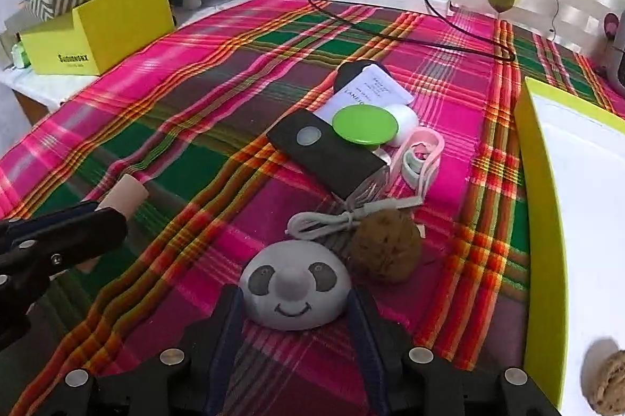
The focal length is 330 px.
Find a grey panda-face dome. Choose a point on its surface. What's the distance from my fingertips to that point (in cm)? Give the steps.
Where the fingertips would meet: at (295, 302), depth ≈ 12.9 cm
Grey panda-face dome: at (295, 292), depth ≈ 11.9 cm
Forward = object depth - fingertip depth = 11.9 - 12.9 = -1.0 cm
Right of the fingertips ≈ 0.0 cm
Down from the fingertips ≈ -0.7 cm
Total distance = sqrt(forward^2 + right^2 + down^2) = sqrt((-1.0)^2 + 0.0^2 + (-0.7)^2) = 1.2 cm
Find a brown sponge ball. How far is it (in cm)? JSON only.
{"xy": [386, 247], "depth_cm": 12.4}
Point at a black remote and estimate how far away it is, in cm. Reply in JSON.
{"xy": [327, 156], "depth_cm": 15.2}
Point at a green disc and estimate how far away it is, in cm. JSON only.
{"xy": [364, 126], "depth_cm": 15.5}
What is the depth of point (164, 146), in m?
0.208
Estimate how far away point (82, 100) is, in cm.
28.5
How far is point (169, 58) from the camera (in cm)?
31.4
